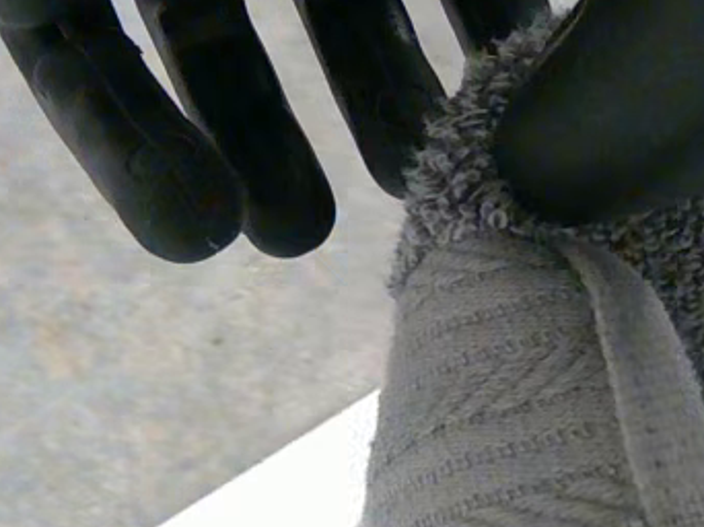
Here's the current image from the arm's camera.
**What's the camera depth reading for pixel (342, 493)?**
53.2 centimetres

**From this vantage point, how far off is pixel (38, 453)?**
60.8 centimetres

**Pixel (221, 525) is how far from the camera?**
57.7 centimetres

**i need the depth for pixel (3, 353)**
59.9 centimetres

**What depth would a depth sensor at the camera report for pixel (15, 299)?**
60.0 centimetres

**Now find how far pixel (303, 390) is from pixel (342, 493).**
13.3 centimetres

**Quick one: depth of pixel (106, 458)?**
61.9 centimetres

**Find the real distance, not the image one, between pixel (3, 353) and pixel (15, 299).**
3.9 centimetres

